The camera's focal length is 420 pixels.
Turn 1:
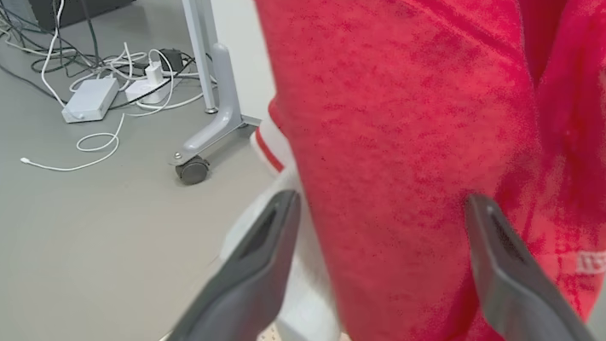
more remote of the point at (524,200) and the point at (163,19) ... The point at (163,19).
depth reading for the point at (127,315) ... 0.69 meters.
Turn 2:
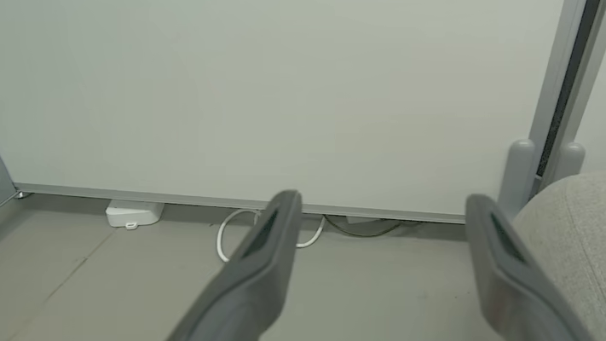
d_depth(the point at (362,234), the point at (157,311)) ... 0.11 meters.
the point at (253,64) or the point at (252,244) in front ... The point at (252,244).
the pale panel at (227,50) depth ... 0.65 meters.
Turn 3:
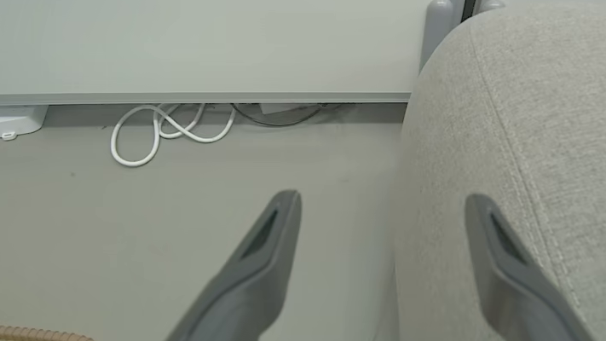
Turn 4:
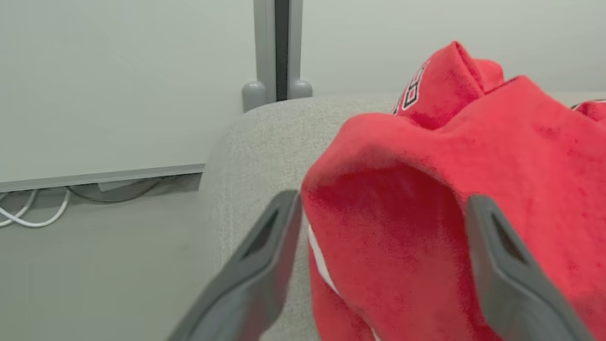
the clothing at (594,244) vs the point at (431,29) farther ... The point at (431,29).
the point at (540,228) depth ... 0.11 meters.
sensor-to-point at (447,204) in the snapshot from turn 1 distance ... 0.11 meters.
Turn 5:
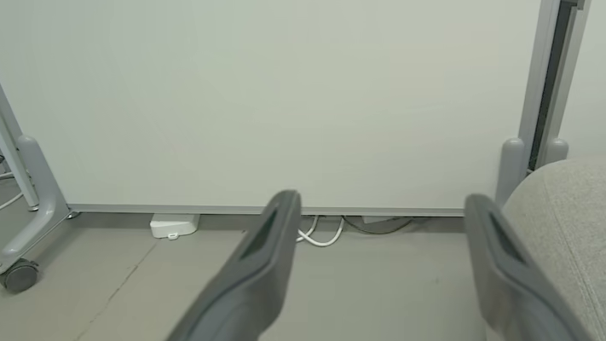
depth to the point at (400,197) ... 0.82 meters.
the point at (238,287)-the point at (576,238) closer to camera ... The point at (238,287).
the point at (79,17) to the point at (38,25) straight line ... 0.08 meters.
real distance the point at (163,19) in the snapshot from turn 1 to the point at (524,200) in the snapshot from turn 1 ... 2.05 meters.
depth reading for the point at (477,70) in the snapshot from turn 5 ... 0.66 meters.
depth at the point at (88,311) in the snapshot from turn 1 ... 0.70 meters.
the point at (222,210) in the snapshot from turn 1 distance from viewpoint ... 0.87 meters.
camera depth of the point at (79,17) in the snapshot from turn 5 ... 0.77 meters.
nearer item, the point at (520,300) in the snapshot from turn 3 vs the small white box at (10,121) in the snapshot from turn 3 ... The point at (520,300) in the snapshot from turn 3.
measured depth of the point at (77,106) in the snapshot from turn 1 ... 1.24 meters.
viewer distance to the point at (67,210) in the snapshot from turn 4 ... 0.83 meters.
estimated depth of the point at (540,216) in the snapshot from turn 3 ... 0.17 meters.
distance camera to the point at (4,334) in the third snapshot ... 0.35 meters.
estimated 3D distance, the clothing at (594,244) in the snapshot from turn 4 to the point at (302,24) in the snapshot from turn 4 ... 0.64 meters.
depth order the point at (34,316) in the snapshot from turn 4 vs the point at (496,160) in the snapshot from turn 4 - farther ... The point at (34,316) in the snapshot from turn 4.
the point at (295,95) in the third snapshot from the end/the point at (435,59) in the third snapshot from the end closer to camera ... The point at (435,59) in the third snapshot from the end.
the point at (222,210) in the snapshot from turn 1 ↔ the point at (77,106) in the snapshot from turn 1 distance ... 0.62 meters.
